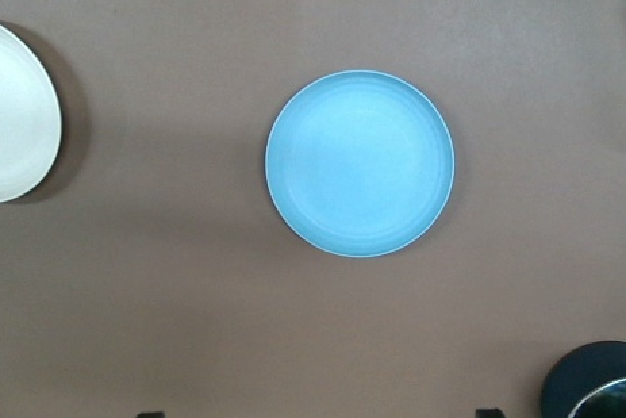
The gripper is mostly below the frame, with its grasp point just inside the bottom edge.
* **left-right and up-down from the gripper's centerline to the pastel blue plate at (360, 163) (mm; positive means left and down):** [-18, -81]
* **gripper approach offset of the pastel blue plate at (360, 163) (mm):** 420
